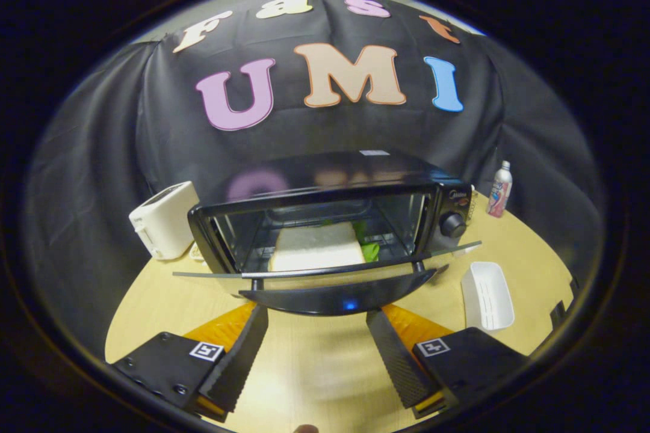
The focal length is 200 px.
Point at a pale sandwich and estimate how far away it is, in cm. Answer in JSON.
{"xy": [317, 246], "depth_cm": 24.2}
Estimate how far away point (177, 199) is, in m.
0.40
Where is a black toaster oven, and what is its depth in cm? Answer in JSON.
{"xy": [344, 180], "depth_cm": 20.8}
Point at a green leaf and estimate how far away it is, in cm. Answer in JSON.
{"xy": [370, 249], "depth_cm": 22.8}
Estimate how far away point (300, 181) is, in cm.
21.7
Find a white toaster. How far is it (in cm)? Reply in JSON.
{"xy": [165, 219], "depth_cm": 35.7}
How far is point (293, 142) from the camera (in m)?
0.60
